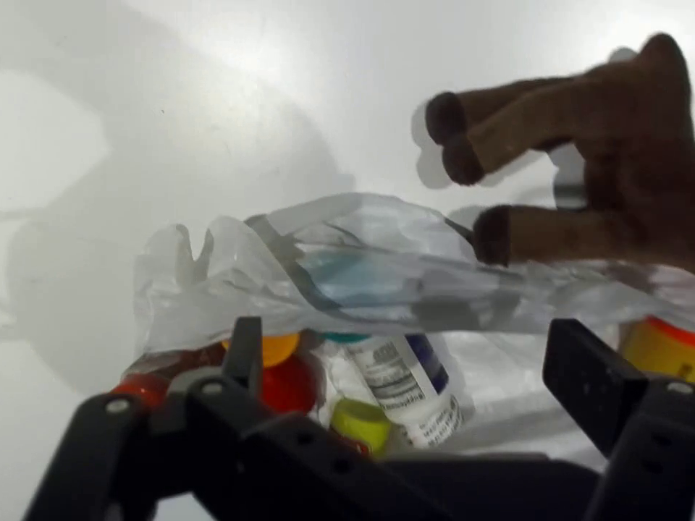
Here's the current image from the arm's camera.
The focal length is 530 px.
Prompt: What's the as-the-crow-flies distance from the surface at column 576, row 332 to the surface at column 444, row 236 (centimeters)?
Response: 16.9

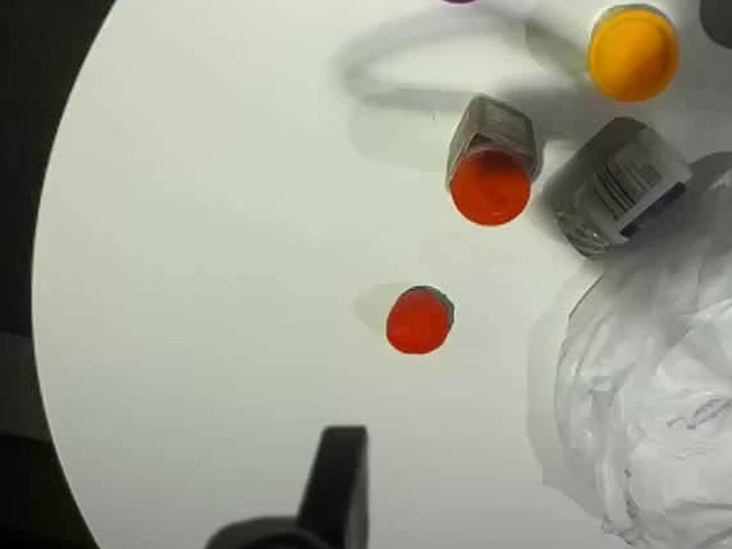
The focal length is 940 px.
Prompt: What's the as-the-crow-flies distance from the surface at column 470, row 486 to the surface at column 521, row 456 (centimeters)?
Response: 5.1

